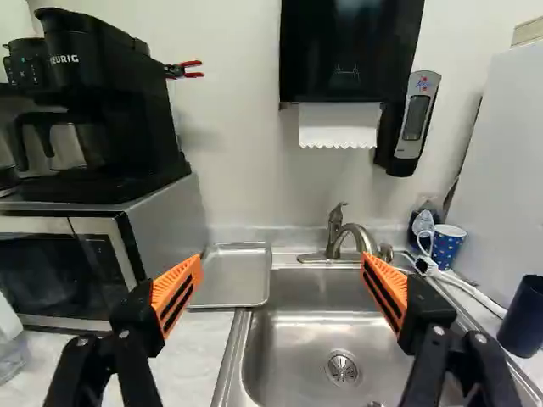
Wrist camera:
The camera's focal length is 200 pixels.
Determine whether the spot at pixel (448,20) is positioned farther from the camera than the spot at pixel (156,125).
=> yes
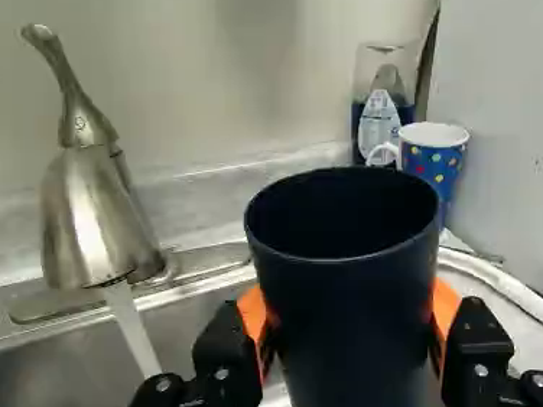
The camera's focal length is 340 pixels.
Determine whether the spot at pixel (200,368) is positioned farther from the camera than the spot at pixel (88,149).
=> no
